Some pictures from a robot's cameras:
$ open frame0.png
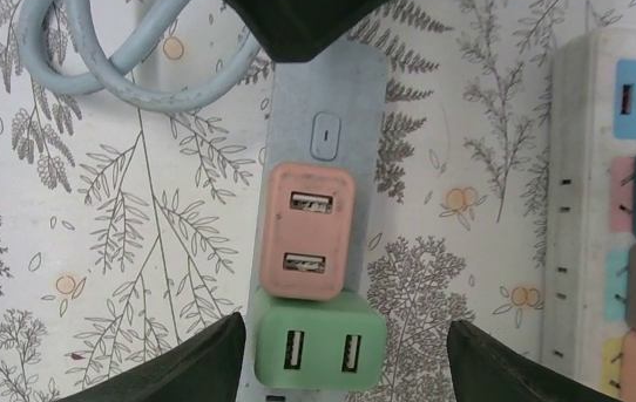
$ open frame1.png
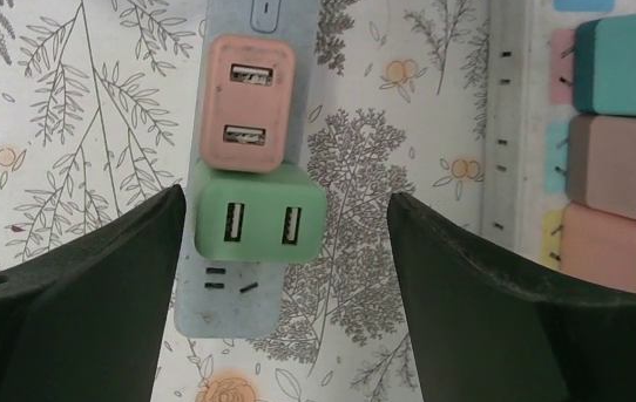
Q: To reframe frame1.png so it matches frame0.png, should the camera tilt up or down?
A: Up.
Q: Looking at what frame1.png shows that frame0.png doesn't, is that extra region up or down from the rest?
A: Down.
